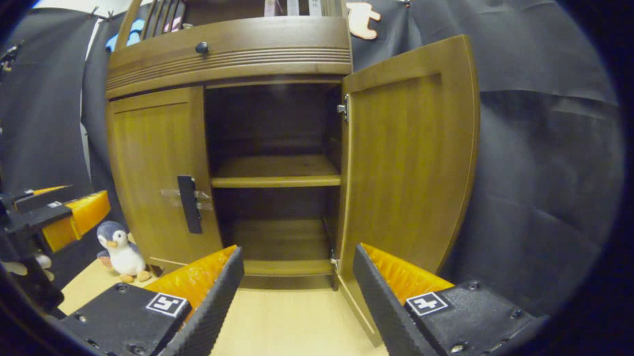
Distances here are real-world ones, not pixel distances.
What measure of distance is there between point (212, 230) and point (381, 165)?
383 mm

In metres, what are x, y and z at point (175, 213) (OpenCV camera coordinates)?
(-0.315, 0.098, 0.411)

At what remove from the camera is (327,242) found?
24.97 inches

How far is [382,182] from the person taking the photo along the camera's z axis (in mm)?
291

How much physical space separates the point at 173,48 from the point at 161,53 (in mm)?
30

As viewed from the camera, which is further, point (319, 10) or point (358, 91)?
point (319, 10)

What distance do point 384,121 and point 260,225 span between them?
1.954ft

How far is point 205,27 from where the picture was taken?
29.0 centimetres

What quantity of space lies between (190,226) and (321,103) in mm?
534

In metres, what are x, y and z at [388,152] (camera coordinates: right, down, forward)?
(0.092, -0.036, 0.266)

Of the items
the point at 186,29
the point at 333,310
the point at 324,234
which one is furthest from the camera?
the point at 324,234

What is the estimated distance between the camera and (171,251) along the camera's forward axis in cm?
45.0

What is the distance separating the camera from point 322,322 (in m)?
0.430

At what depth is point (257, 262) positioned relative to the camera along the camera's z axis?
530mm

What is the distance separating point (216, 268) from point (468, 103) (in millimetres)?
224

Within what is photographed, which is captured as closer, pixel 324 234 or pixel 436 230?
pixel 436 230

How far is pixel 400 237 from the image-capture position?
0.807 feet

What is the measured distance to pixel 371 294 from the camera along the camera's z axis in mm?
108

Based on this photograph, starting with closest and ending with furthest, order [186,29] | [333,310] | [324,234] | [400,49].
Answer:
[186,29] → [333,310] → [324,234] → [400,49]

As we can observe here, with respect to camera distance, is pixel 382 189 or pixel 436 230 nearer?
pixel 436 230

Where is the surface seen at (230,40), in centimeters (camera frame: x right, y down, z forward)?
(-15.6, -29.4, 30.9)

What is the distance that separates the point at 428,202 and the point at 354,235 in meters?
0.228

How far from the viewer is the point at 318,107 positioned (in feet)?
2.119
